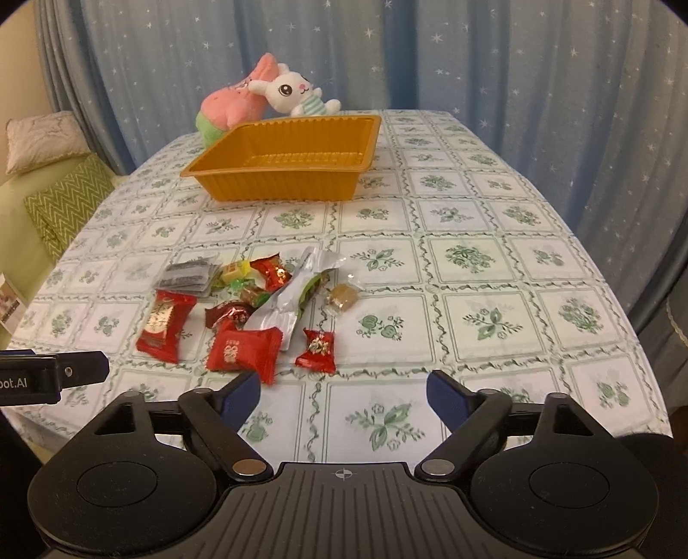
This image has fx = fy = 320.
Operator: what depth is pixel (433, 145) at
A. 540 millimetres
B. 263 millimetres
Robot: A
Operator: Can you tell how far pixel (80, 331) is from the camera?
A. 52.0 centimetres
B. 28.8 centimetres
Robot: B
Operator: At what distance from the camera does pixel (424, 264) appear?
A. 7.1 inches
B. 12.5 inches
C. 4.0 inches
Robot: B
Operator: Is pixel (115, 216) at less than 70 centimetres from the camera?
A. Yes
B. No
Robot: A
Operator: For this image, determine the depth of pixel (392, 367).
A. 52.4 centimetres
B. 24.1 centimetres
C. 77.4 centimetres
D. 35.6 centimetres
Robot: B
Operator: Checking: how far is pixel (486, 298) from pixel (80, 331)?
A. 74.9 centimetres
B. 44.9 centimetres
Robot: B
